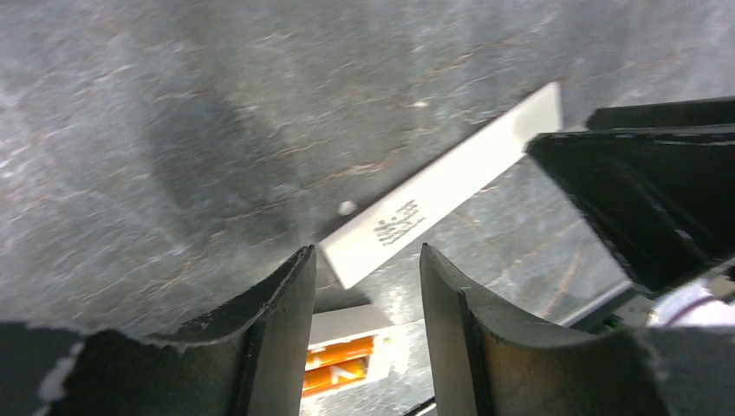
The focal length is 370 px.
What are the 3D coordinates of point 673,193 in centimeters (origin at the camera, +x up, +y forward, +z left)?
(0.5, 13.7, -11.1)

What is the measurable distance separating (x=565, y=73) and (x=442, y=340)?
174 millimetres

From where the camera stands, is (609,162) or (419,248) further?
(419,248)

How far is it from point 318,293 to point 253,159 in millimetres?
68

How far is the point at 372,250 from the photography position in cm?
17.1

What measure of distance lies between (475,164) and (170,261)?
0.142 meters

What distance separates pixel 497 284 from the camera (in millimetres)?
239

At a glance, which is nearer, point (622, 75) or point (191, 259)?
point (191, 259)

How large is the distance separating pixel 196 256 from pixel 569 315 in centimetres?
29.7

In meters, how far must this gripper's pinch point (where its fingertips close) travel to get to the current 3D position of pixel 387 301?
0.052

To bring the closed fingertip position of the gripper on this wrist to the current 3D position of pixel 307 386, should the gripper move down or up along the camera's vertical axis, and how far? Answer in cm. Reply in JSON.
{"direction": "down", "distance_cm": 5.3}

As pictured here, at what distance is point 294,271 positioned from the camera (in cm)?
11.4

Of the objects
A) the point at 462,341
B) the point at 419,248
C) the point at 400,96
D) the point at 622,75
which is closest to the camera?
the point at 462,341

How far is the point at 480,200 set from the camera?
0.203m

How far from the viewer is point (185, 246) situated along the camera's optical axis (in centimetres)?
13.1

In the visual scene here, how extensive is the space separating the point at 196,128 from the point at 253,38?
0.035 m

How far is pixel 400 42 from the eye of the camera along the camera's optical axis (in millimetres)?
147

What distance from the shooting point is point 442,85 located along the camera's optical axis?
6.48 inches

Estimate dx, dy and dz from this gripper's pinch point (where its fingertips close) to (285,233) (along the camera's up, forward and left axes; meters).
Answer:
(0.009, 0.000, 0.033)

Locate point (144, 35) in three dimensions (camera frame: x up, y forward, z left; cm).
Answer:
(4.9, 10.5, 6.5)

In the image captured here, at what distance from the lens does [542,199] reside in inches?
9.19

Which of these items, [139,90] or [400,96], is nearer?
[139,90]

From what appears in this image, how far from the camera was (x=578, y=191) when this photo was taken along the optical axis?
0.532 feet

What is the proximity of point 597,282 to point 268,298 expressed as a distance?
1.035 ft

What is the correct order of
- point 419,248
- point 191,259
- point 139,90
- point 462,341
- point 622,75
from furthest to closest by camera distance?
point 622,75
point 419,248
point 191,259
point 139,90
point 462,341

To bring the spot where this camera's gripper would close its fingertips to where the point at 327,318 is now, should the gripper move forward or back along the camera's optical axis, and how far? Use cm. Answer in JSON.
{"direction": "forward", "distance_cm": 1.9}

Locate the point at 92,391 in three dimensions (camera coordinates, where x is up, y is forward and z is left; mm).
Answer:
(-17, 34, 26)
